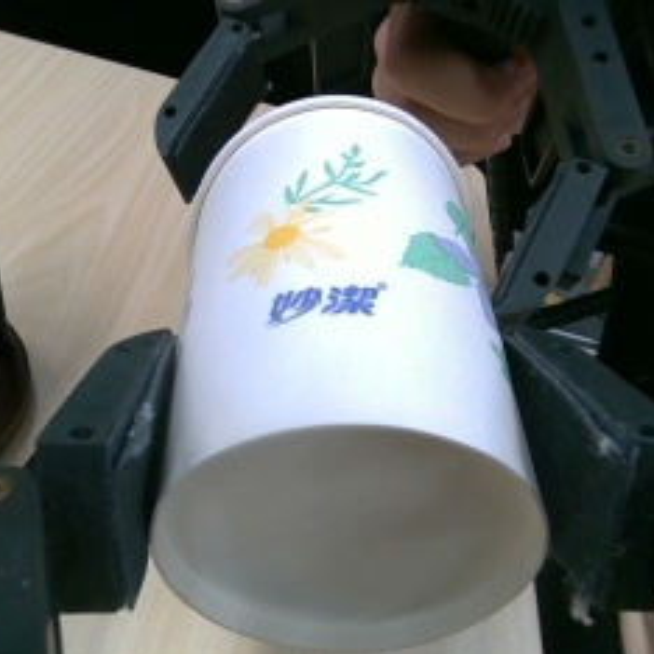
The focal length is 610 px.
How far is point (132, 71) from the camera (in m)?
0.484
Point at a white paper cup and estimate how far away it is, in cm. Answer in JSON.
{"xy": [350, 524], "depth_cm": 7.3}
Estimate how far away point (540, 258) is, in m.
0.118
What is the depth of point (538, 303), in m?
0.117
